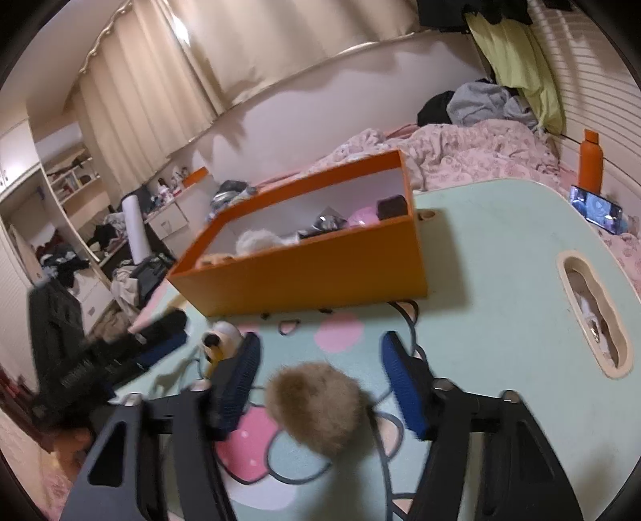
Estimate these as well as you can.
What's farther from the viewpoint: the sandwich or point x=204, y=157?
No sandwich visible.
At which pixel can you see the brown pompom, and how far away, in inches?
x=316, y=404, 4.1 inches
